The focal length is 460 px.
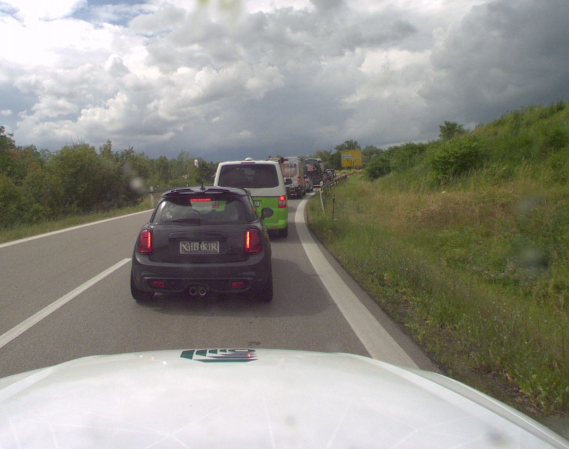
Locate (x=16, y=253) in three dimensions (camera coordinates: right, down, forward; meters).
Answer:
(-5.62, 0.62, 8.91)

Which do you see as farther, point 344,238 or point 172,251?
point 344,238

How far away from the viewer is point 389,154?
7467cm

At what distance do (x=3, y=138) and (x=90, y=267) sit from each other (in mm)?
73100

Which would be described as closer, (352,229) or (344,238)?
(344,238)

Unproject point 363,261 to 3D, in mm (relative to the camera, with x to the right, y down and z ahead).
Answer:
(1301, 608, 8595)

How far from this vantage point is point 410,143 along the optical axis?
6363 centimetres

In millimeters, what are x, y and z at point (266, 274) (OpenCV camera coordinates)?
(-264, 553, 5399)

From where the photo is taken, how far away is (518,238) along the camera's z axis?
27.0 feet

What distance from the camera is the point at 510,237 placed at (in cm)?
874

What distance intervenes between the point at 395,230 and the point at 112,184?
67.0 ft

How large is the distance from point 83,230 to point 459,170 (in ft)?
63.1

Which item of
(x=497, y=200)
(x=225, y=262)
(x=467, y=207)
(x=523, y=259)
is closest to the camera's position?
(x=225, y=262)

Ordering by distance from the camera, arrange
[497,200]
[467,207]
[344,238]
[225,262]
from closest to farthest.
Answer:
[225,262], [344,238], [497,200], [467,207]

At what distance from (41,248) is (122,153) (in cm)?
2324

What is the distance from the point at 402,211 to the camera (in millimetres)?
16104

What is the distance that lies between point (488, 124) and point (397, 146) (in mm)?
29333

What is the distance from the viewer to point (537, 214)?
35.1ft

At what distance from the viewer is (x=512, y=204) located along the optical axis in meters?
11.5

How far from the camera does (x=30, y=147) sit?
71.4 m

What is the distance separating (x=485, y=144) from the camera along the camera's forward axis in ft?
81.2

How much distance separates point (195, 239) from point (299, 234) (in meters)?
6.79

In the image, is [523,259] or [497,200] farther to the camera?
[497,200]
